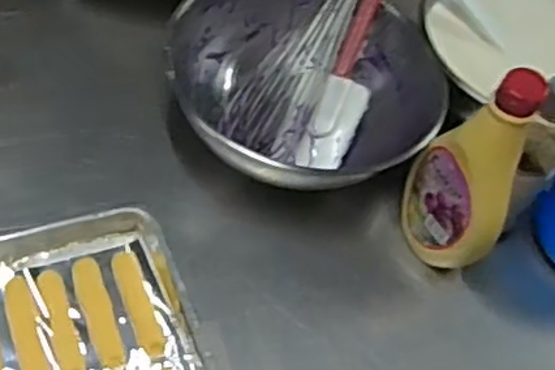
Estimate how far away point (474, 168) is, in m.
0.658
